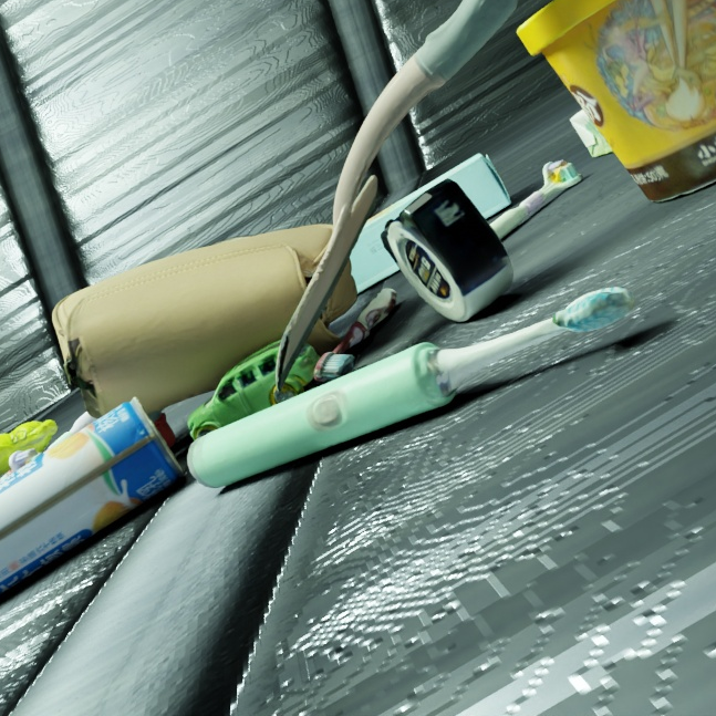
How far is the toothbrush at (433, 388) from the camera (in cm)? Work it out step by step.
Opposite edges: (192, 472), (627, 295)
Actual size across the line of sight: about 18.9 cm
Size in the image = sqrt((627 - 192)^2 + (472 - 295)^2) = 470 px
Focal length: about 1020 px
Distance from the camera = focal length * actual size / size in the image = 1020 * 18.9 / 470 = 41.0 cm
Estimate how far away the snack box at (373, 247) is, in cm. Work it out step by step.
Opposite edges: (351, 266), (501, 178)
Actual size across the line of sight: about 15.7 cm
Size in the image = sqrt((501 - 351)^2 + (266 - 178)^2) = 174 px
Distance from the camera = focal length * actual size / size in the image = 1020 * 15.7 / 174 = 92.0 cm
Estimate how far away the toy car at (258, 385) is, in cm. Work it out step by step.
Opposite edges: (190, 414), (319, 355)
Actual size across the line of sight: about 8.4 cm
Size in the image = sqrt((319 - 190)^2 + (414 - 355)^2) = 142 px
Distance from the camera = focal length * actual size / size in the image = 1020 * 8.4 / 142 = 60.3 cm
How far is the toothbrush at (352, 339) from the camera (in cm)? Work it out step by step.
Opposite edges: (397, 294), (314, 384)
Actual size across the line of sight: about 7.6 cm
Size in the image = sqrt((397 - 314)^2 + (384 - 294)^2) = 122 px
Distance from the camera = focal length * actual size / size in the image = 1020 * 7.6 / 122 = 63.5 cm
